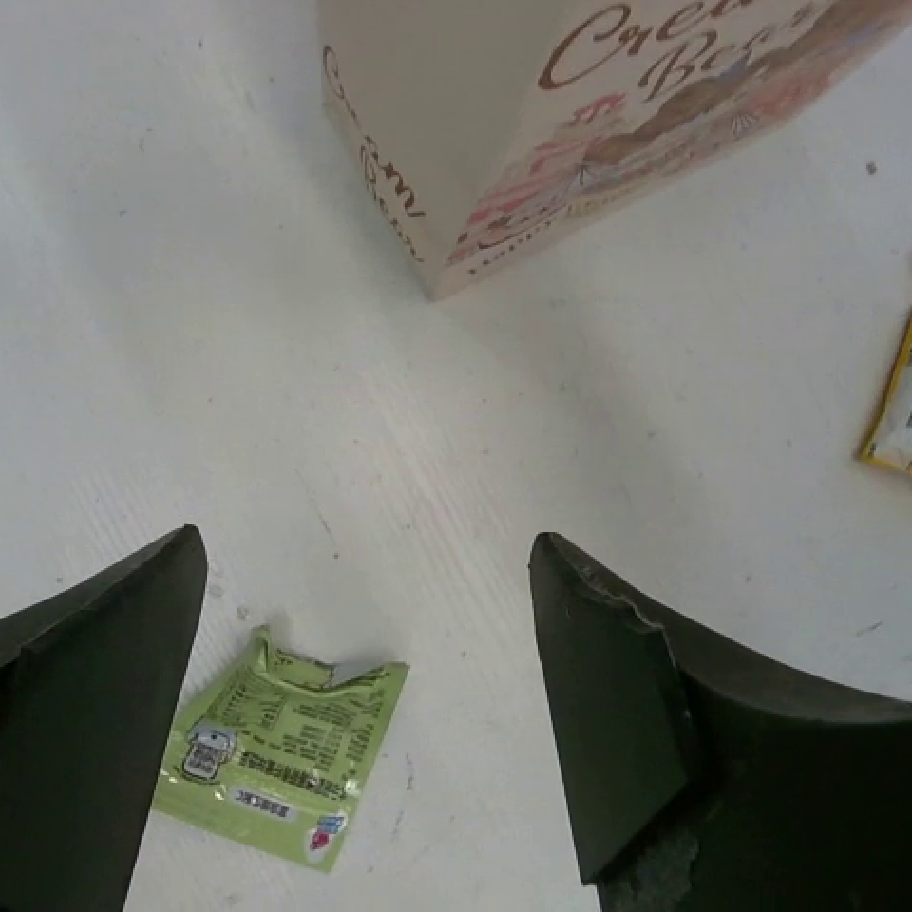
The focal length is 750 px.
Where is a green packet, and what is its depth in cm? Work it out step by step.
Location: (280, 751)
Edges: (237, 842), (305, 659)
Apparent size = √((305 - 237)² + (842 - 659)²) = 195 px
Physical size ≈ 8.4 cm
Depth = focal length × physical size / apparent size = 750 × 8.4 / 195 = 32.3 cm
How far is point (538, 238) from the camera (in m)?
0.33
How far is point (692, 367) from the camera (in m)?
0.36
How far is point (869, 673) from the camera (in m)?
0.35
